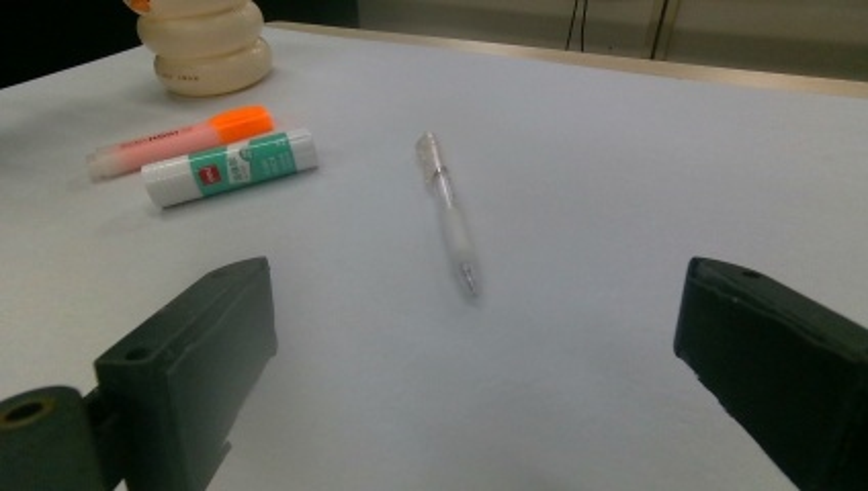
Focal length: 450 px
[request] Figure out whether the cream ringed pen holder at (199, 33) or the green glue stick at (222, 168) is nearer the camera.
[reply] green glue stick
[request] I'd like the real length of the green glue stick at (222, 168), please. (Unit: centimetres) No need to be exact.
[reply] 9
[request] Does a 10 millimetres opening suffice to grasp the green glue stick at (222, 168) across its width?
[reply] no
